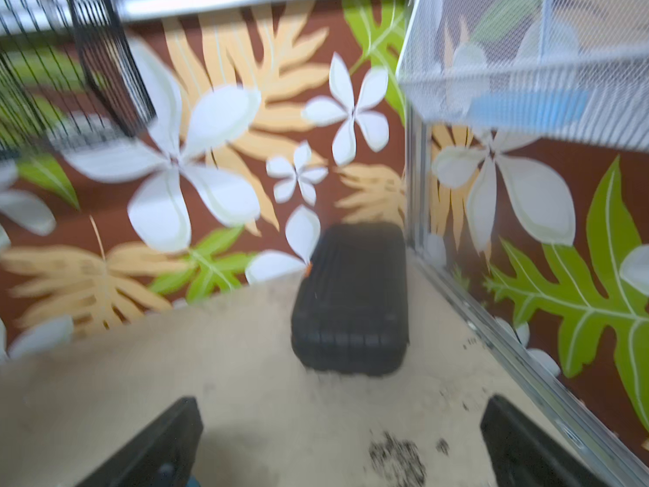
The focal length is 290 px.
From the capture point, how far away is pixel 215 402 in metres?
0.356

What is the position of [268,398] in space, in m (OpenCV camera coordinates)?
(-0.065, 0.171, 0.349)

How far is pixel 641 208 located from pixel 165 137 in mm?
518

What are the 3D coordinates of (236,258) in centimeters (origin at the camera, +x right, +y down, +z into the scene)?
(-15.3, 2.5, 52.3)

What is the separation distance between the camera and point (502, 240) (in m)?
0.383

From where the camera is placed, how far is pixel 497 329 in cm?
42.3

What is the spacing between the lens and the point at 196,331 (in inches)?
18.12

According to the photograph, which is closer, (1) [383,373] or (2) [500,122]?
(2) [500,122]

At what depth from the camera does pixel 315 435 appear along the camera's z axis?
305 millimetres

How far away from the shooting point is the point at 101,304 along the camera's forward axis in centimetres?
49.7

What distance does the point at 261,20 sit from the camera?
0.378 meters

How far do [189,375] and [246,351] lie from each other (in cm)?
7.6

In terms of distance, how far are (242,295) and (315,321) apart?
0.216 metres

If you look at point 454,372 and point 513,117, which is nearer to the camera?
point 513,117

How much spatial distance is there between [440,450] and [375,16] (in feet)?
1.648

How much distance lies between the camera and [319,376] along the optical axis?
36.0 cm

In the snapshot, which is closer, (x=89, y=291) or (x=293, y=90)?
(x=293, y=90)

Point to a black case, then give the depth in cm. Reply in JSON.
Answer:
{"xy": [351, 302], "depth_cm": 35.2}
